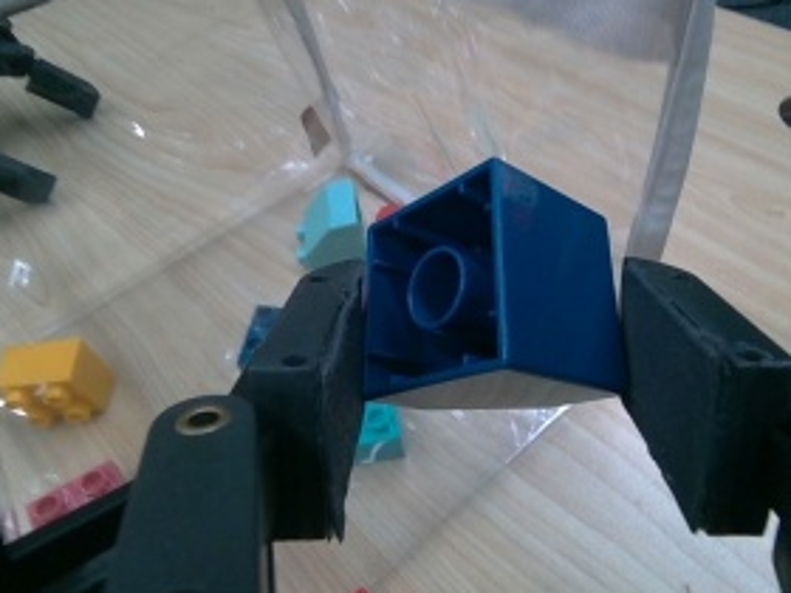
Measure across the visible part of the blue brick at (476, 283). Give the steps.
Physical size ≈ 4.0 cm
Opposite edges: (363, 283), (611, 283)
Size in the image = 611 − 363 = 248 px
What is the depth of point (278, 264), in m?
0.32
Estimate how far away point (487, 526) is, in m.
0.23
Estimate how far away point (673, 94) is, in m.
0.15
